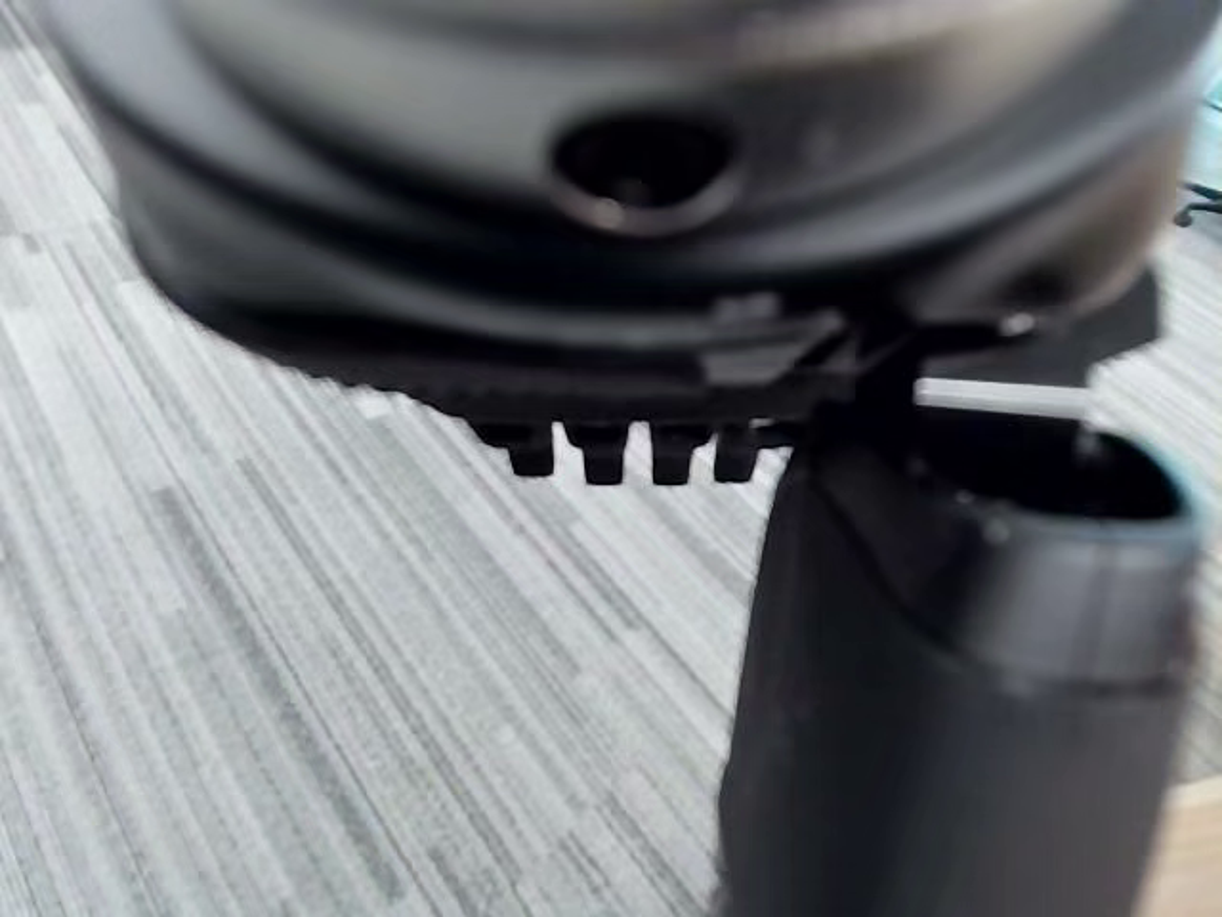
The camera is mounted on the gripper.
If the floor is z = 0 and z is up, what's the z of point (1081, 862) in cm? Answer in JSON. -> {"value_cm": 48.5}
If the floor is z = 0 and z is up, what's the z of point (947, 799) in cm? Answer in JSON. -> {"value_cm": 48.4}
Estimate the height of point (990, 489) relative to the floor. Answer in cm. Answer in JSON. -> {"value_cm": 49.3}
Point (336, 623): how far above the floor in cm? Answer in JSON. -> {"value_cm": 0.0}
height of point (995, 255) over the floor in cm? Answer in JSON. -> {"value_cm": 50.8}
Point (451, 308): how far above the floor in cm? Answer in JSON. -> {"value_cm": 49.2}
